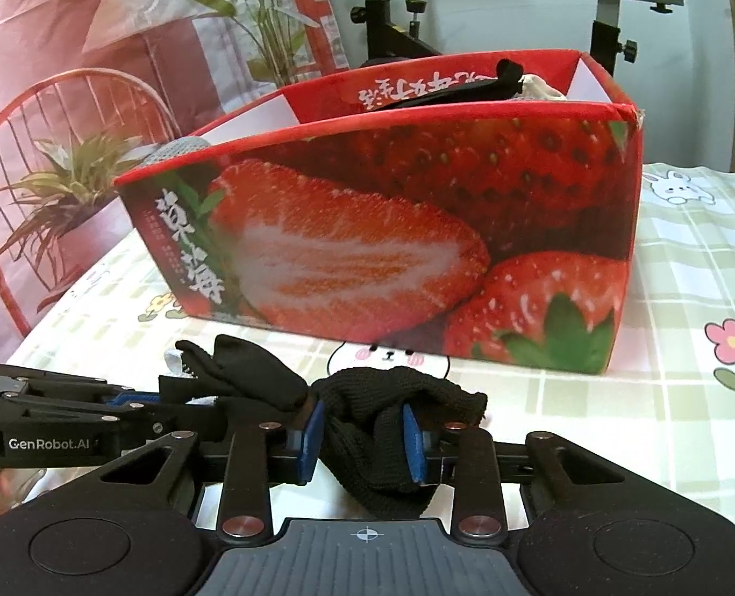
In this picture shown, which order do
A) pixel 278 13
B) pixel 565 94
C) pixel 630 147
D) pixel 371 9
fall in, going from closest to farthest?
pixel 630 147, pixel 565 94, pixel 278 13, pixel 371 9

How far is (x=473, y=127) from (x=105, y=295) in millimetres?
443

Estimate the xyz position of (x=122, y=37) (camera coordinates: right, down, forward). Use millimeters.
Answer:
(-413, -450, 479)

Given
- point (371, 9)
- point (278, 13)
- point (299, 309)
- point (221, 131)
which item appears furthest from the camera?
point (371, 9)

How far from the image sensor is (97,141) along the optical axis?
1.673ft

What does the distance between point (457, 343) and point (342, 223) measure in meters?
0.082

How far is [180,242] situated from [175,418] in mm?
123

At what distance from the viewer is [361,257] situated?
0.187m

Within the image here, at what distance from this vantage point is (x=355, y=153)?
15.1 cm

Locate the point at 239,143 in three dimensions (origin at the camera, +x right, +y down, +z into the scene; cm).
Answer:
(-5.9, -7.3, 17.1)

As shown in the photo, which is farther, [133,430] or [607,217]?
[133,430]

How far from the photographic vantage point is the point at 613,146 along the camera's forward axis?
107 millimetres

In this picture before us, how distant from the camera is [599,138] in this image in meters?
0.107

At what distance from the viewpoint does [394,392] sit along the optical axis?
136mm

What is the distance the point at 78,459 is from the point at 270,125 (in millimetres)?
342

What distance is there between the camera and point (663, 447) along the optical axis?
131 millimetres

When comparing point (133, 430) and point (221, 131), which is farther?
point (221, 131)

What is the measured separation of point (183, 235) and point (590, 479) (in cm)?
24.6

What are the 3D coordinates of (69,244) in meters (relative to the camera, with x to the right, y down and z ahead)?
(-0.478, -0.093, 0.512)

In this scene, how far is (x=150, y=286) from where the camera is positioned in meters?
0.380

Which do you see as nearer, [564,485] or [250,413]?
[564,485]

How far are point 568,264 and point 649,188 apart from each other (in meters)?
0.259

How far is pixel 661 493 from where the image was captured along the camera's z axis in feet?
0.176
